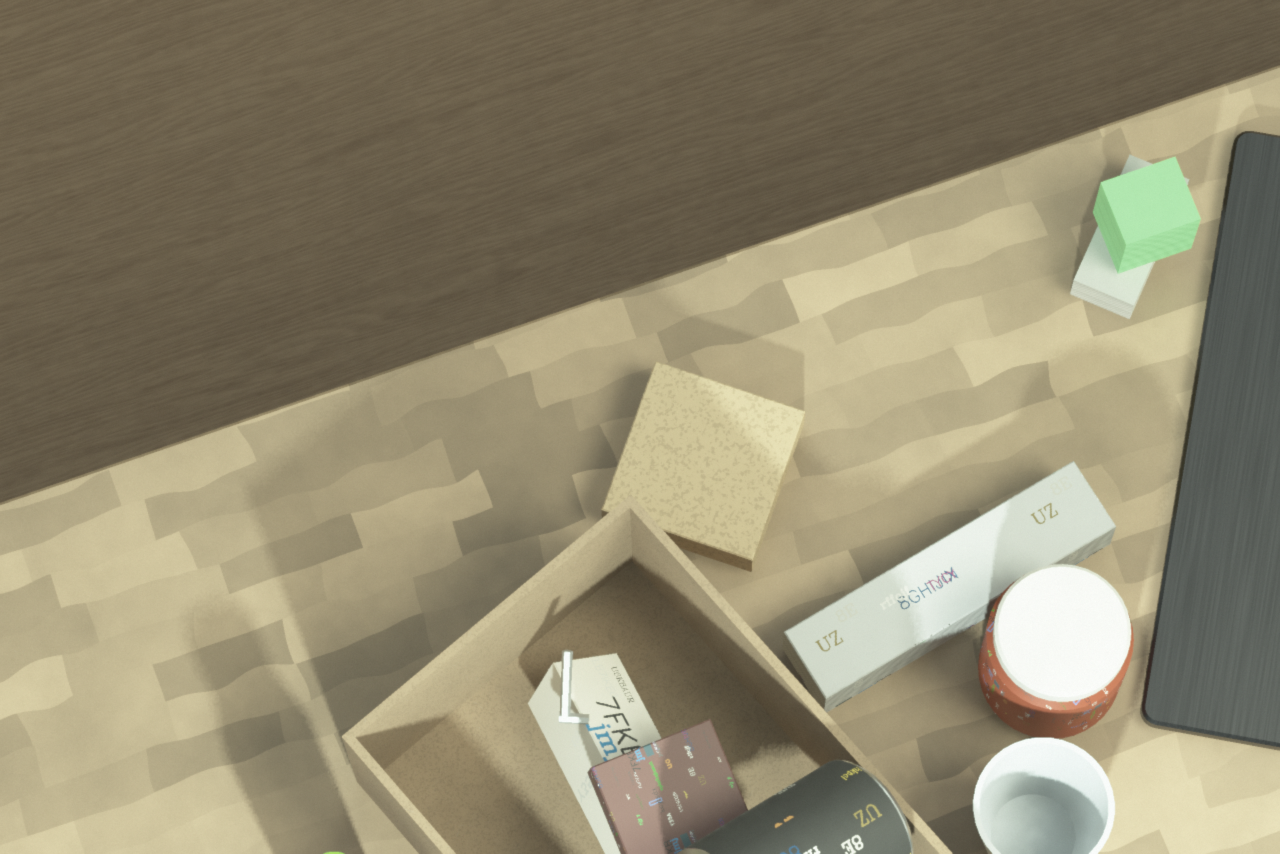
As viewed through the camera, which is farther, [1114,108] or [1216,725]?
[1114,108]

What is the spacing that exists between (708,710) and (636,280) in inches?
42.35

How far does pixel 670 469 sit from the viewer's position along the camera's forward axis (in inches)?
102.96

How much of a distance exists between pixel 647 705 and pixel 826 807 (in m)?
0.20

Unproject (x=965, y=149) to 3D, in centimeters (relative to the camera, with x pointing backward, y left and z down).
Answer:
(-367.1, -25.2, -21.5)

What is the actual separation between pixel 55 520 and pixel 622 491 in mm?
317

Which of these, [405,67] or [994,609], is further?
[405,67]

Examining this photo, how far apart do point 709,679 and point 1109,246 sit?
32.9cm

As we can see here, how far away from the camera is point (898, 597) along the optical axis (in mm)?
2581

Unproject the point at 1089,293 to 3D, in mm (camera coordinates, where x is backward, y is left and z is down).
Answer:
(-2654, -251, -75)

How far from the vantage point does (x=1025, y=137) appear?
3.67 meters

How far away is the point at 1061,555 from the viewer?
258.7 centimetres

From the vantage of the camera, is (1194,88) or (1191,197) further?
(1194,88)

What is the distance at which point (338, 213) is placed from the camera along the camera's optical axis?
144.16 inches

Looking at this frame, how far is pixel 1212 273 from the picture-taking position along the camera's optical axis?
2.66 m

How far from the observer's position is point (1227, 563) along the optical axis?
261.4cm

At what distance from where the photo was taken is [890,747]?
260.0cm
